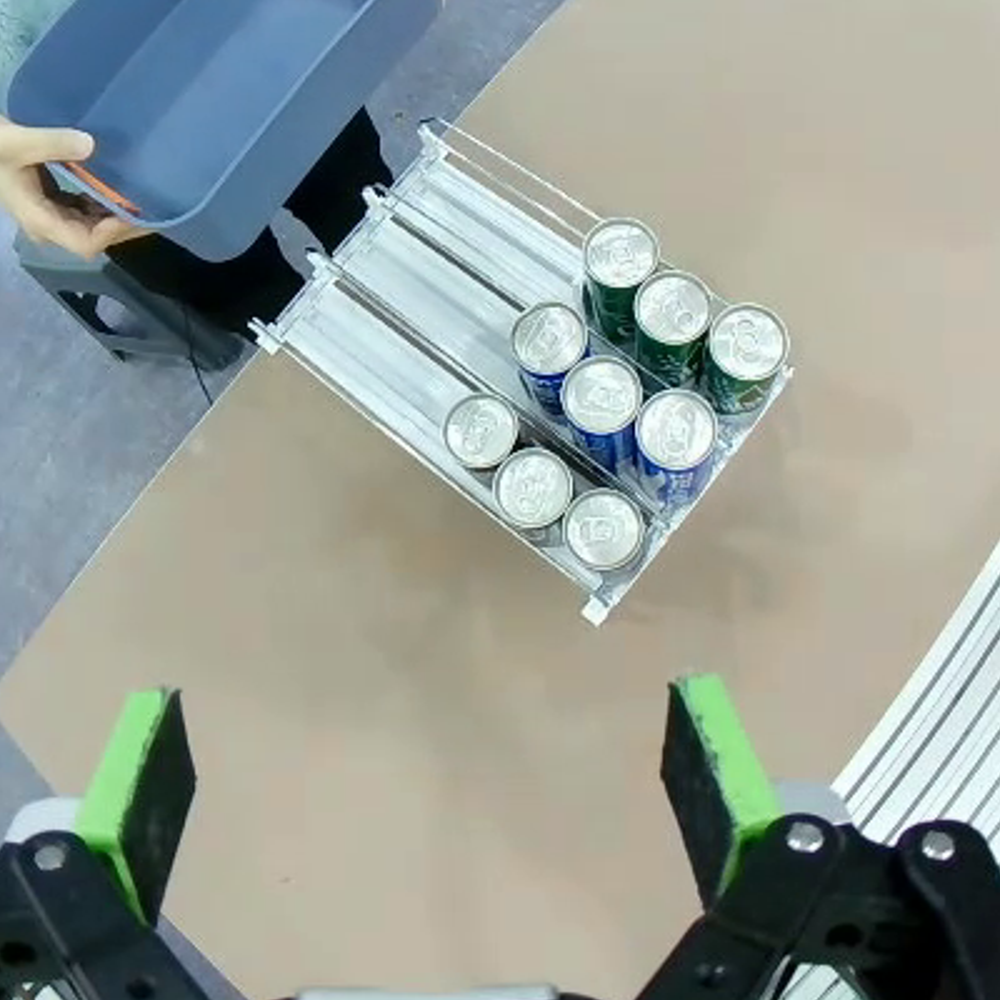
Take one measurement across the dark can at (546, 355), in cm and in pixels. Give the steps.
Real size ≈ 4.6 cm
Opposite edges: (510, 341), (573, 366)
Size in the image = √((573 - 510)² + (366 - 341)²) = 68 px
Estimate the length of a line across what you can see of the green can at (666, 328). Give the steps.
Real size ≈ 4.6 cm
Opposite edges: (636, 328), (706, 328)
Size in the image = 706 - 636 = 70 px
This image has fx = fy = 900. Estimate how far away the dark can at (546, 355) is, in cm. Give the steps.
Depth = focal length × real size / size in the image = 900 × 4.6 / 68 = 60.9 cm
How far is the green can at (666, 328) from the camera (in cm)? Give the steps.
Depth = focal length × real size / size in the image = 900 × 4.6 / 70 = 59.1 cm
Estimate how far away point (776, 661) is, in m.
0.62
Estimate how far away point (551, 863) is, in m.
0.62
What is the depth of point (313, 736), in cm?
68.9
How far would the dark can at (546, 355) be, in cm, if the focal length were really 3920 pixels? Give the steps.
Depth = focal length × real size / size in the image = 3920 × 4.6 / 68 = 265.2 cm
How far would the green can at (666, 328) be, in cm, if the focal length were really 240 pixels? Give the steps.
Depth = focal length × real size / size in the image = 240 × 4.6 / 70 = 15.8 cm
